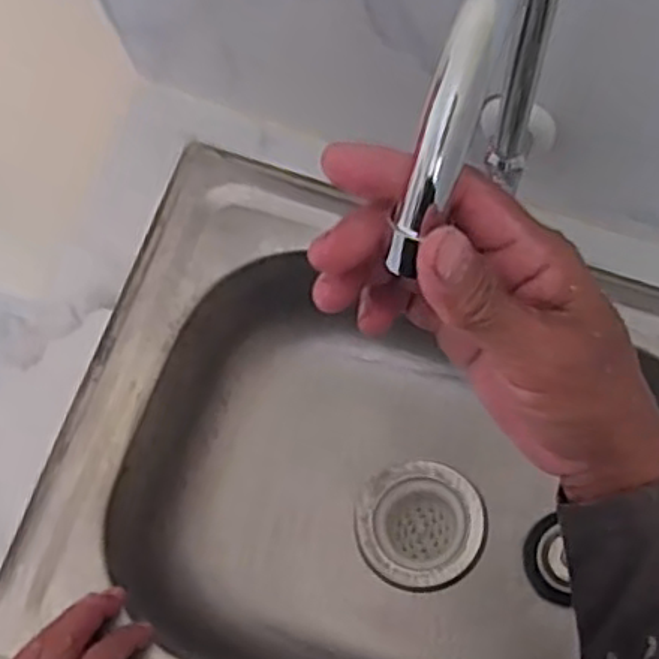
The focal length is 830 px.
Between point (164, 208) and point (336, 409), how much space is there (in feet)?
0.679

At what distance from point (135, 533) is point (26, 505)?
10.5cm

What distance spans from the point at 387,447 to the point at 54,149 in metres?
0.826

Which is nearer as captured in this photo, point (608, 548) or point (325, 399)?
point (608, 548)

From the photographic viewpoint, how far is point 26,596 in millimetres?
585

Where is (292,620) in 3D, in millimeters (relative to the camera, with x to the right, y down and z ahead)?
(-31, 243, 673)

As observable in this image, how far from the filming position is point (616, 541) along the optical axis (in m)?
0.339

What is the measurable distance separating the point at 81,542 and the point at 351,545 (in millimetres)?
213

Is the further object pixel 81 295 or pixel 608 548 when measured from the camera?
pixel 81 295

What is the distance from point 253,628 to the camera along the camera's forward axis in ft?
2.205

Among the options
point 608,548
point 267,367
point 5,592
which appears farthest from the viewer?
point 267,367

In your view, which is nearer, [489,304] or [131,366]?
[489,304]

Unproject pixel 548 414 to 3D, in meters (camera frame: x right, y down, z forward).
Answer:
(0.083, 0.032, 0.306)

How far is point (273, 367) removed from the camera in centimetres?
72.9

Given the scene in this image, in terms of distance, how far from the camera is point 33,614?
1.907ft

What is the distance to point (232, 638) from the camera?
0.668 m

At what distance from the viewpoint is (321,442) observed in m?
0.729

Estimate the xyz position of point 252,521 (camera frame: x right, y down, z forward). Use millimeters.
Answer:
(-65, 165, 704)

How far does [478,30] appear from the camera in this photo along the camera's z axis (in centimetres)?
28.1

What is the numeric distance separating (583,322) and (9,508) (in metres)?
0.449

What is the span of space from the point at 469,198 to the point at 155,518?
0.474 m

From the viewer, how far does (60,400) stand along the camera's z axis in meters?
0.626

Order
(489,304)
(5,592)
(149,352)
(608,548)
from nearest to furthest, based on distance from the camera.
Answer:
(489,304)
(608,548)
(5,592)
(149,352)
